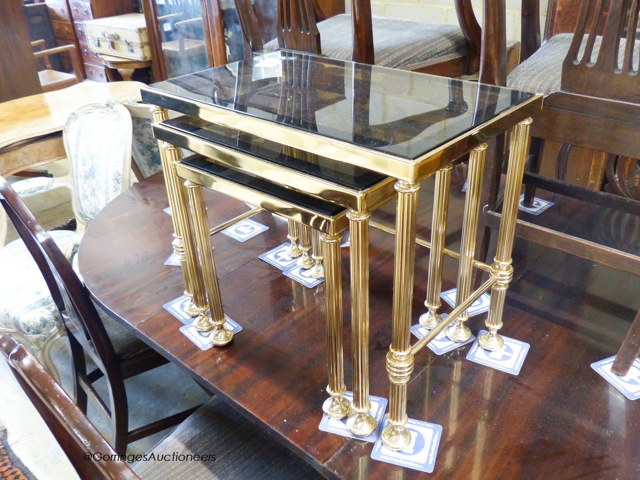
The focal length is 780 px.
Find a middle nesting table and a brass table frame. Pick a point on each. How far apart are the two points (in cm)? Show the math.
Middle nesting table: at (304, 213), depth ≈ 127.8 cm
Brass table frame: at (407, 235), depth ≈ 123.0 cm
Offset across the image ≈ 16.6 cm
Depth offset = 127.8 - 123.0 = 4.8 cm
Straight-line distance = √(offset across the image² + depth offset²) = √(16.6² + 4.8²) = 17.3 cm
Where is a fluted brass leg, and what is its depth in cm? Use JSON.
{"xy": [402, 316], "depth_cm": 128.1}
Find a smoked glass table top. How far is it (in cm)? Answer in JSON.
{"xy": [341, 105], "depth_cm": 137.0}
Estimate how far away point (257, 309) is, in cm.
181.4
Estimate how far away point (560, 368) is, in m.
1.576
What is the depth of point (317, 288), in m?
1.887
